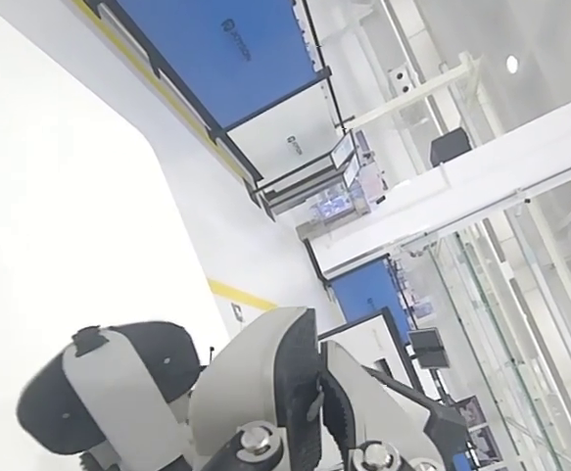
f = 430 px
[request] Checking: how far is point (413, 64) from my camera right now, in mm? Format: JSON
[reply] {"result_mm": 4510}
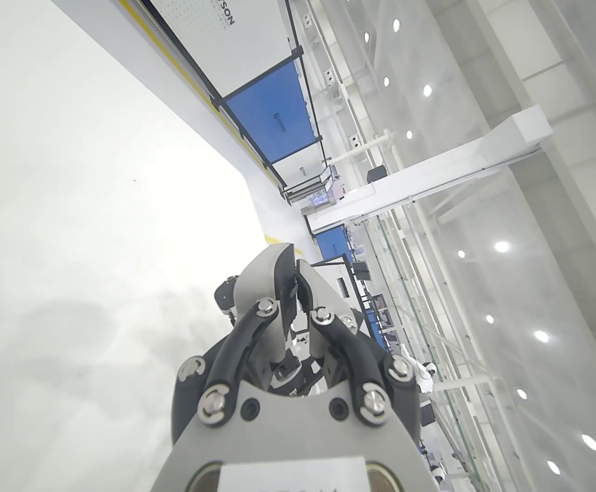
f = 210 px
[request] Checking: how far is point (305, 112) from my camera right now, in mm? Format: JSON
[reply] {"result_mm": 2264}
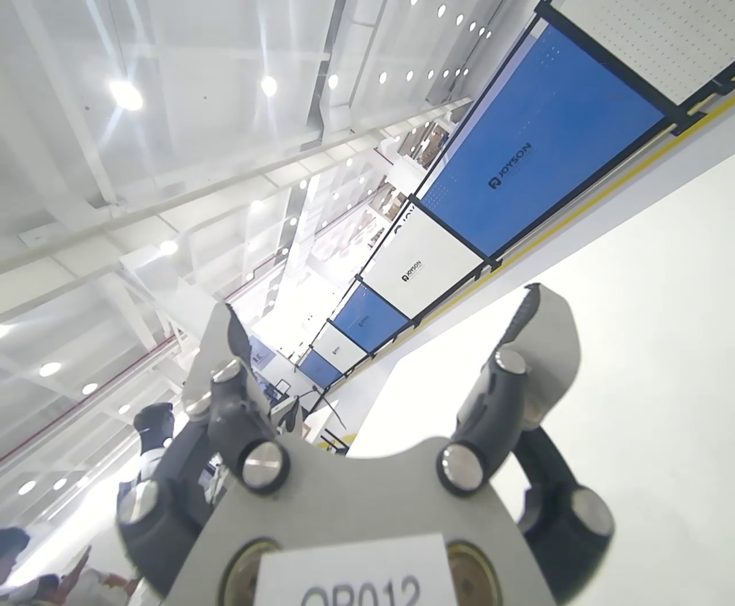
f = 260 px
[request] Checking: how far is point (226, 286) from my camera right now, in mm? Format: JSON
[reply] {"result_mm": 5095}
